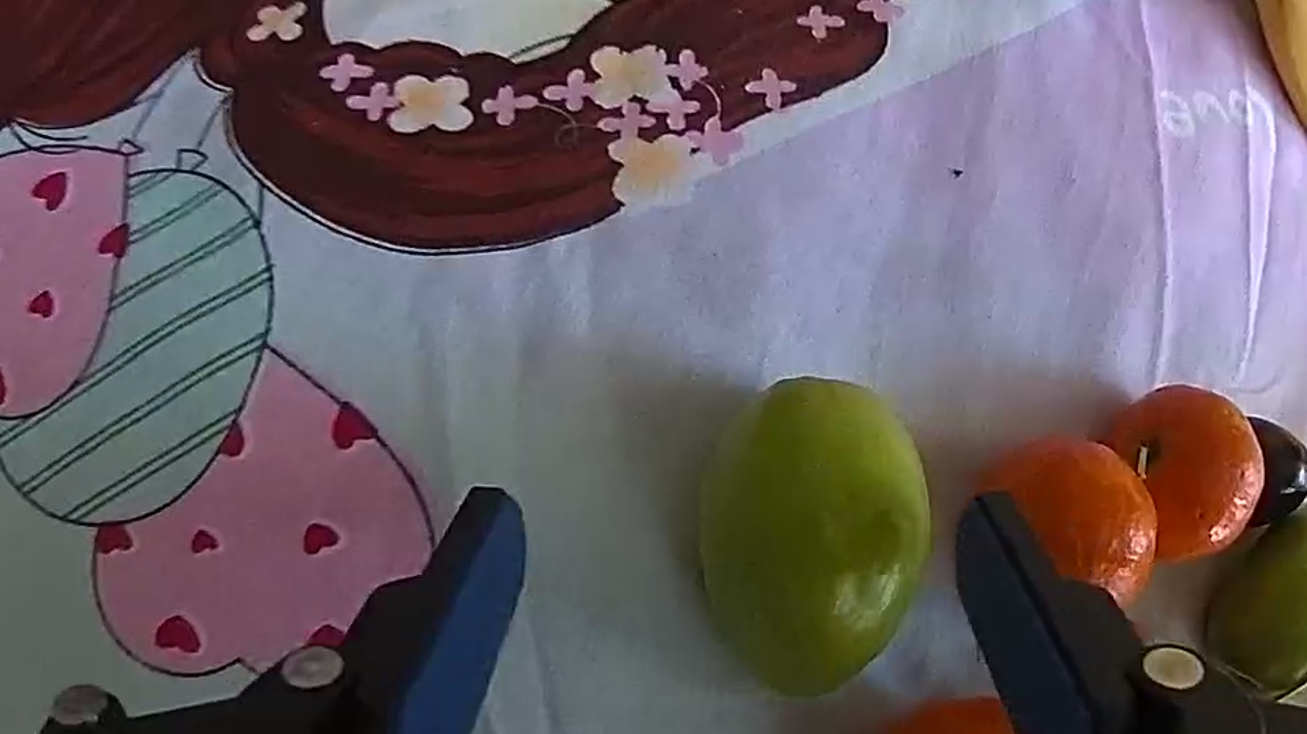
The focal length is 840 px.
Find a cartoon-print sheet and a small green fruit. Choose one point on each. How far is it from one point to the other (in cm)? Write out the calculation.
Cartoon-print sheet: pixel (400, 3), depth ≈ 16.4 cm
Small green fruit: pixel (817, 524), depth ≈ 12.1 cm
Offset in the image plane ≈ 13.0 cm
Depth offset = 16.4 - 12.1 = 4.3 cm
Distance = sqrt(offset in the image plane^2 + depth offset^2) = sqrt(13.0^2 + 4.3^2) = 13.7 cm
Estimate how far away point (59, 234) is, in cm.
13.0
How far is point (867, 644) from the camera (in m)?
0.125
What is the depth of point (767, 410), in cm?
13.2
